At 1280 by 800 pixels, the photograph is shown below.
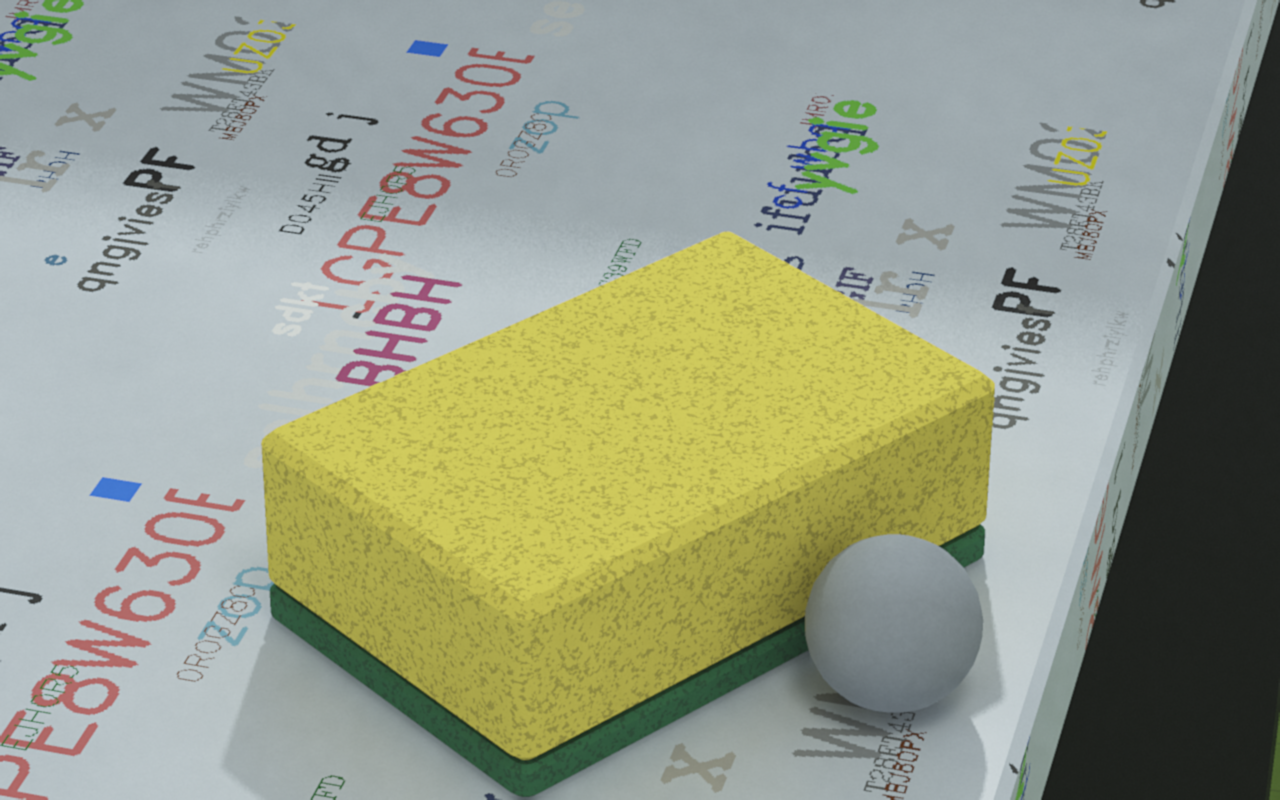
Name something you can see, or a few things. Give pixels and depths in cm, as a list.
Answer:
- ball (893, 623): 55.7 cm

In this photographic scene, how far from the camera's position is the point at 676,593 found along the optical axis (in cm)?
55.7

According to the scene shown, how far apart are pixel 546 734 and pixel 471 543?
3.0 centimetres

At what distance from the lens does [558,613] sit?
0.541 meters

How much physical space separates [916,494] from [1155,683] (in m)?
0.531

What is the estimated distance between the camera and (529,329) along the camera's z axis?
600 mm

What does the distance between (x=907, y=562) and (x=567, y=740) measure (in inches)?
2.22

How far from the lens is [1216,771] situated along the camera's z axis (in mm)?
1113

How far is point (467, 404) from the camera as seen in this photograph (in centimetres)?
58.2

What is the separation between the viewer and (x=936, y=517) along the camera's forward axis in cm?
59.3

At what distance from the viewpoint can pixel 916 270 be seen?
26.95 inches

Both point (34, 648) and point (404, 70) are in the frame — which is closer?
point (34, 648)

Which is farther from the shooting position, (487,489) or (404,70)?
(404,70)

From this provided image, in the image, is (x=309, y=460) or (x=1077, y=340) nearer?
(x=309, y=460)

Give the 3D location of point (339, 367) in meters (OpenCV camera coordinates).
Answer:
(-0.052, -0.006, 0.656)

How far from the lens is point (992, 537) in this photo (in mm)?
613

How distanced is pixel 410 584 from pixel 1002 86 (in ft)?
0.766

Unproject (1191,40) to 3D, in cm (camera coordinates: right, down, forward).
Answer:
(11.0, -7.2, 76.2)
